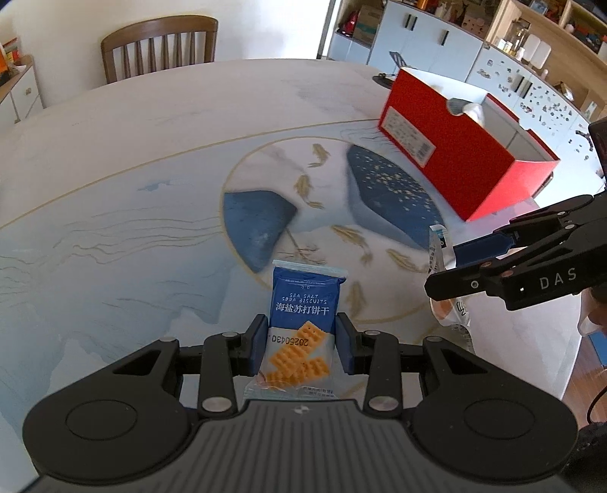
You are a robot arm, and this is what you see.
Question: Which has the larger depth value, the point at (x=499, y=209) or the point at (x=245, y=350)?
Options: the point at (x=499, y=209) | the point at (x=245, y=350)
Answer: the point at (x=499, y=209)

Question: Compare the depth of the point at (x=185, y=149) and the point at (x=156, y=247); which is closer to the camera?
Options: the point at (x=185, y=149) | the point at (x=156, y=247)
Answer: the point at (x=156, y=247)

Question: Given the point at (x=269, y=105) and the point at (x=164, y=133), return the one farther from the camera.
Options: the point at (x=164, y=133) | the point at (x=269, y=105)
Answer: the point at (x=269, y=105)

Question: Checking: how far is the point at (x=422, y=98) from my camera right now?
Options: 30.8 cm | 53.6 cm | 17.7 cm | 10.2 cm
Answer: 30.8 cm

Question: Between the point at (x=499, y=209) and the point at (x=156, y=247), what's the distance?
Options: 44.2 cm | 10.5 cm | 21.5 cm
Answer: 44.2 cm

